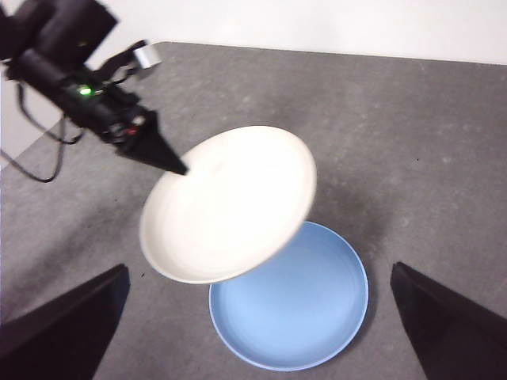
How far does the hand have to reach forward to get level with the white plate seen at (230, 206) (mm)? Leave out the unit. 244
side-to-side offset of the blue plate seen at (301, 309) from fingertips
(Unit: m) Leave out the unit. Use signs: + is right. 0.05
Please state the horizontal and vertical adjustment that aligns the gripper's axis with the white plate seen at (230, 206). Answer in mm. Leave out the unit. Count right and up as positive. [-31, -83]
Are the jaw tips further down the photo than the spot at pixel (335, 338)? no
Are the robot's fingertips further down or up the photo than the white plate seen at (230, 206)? down
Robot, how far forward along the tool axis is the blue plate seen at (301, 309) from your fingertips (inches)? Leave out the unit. 10
